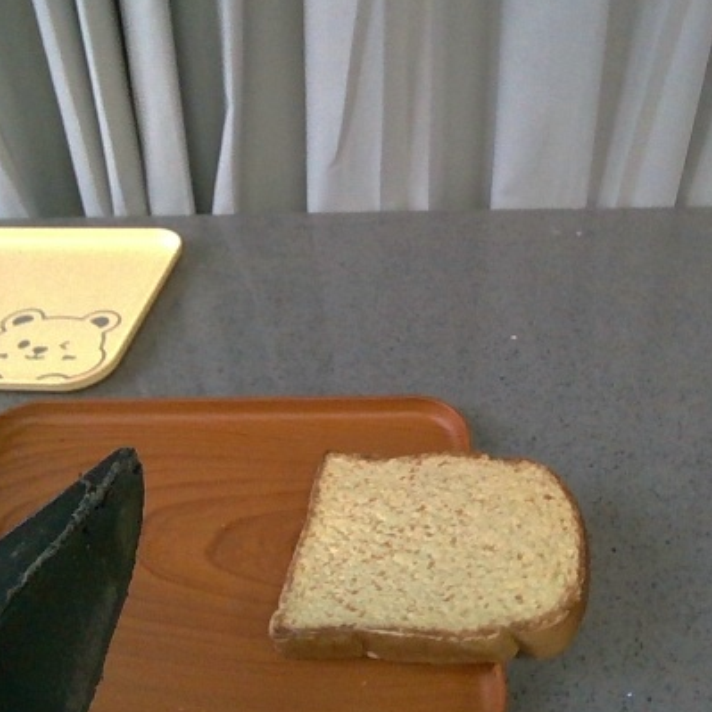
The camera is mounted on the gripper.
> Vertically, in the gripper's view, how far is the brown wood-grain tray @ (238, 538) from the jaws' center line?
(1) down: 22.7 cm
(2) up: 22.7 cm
(1) down: 22.7 cm
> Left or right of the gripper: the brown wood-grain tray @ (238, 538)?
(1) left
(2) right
(1) left
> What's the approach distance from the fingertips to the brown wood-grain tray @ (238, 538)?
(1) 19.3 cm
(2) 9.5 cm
(1) 19.3 cm
